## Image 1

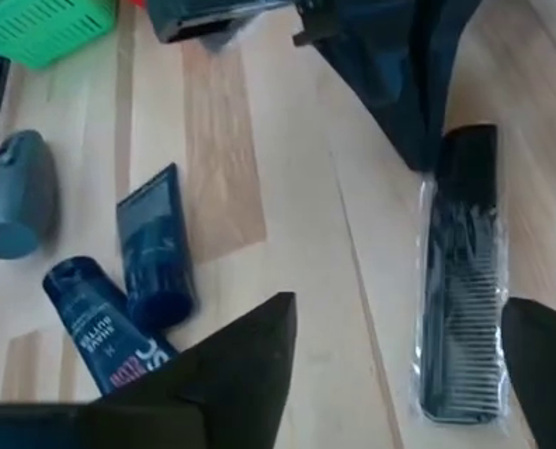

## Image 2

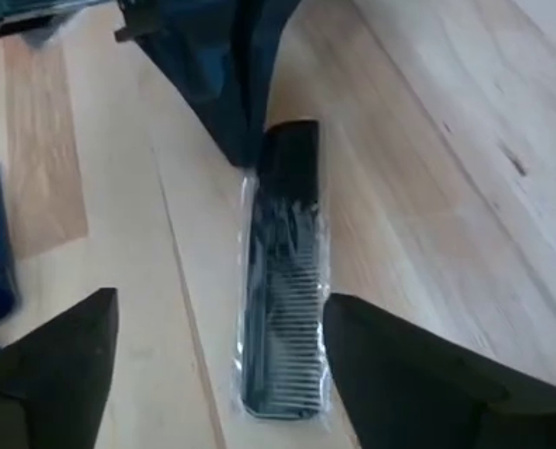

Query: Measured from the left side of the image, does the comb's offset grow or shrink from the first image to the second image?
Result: shrink
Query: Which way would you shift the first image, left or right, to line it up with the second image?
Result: left
